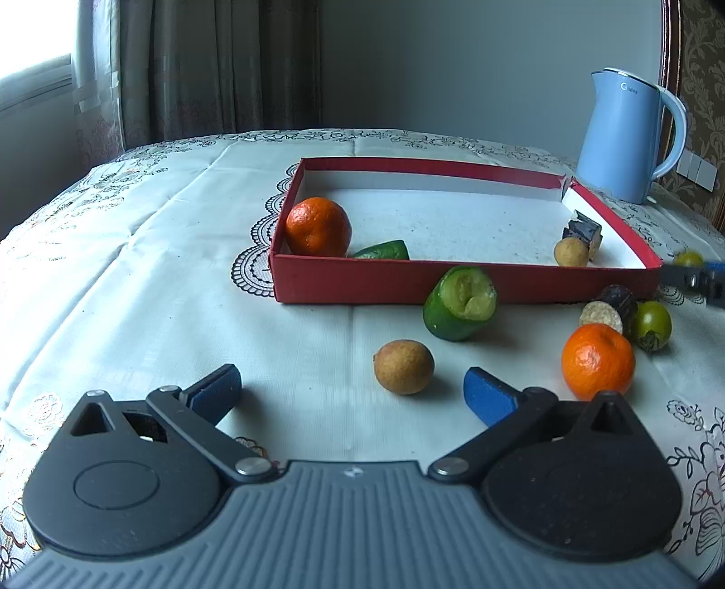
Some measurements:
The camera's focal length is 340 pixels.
Q: Which has the larger depth value, pixel <587, 79> or pixel <393, 221>? Tell me briefly.
A: That's pixel <587, 79>.
Q: Which has the larger depth value, pixel <564, 542> or pixel <380, 59>? Tell me briefly.
A: That's pixel <380, 59>.
Q: Which has the larger depth value, pixel <249, 89> or pixel <361, 321>? Tell me briefly.
A: That's pixel <249, 89>.
Q: Please tell me the depth of pixel <236, 48> as seen from the camera. Tell me briefly.
A: I'd estimate 72.5 centimetres.
Q: Checking: how far is pixel <236, 48> from pixel <361, 321>? Tell me briefly.
A: Close to 93.0 centimetres.
Q: I'm wondering how far pixel <380, 59> is from pixel <249, 89>. Tell me briefly.
A: Roughly 51.6 centimetres in a straight line.
Q: Estimate how far pixel <393, 221> lies from pixel <564, 542> in the physical scene. Tell me briefly.
A: That's roughly 26.5 centimetres.
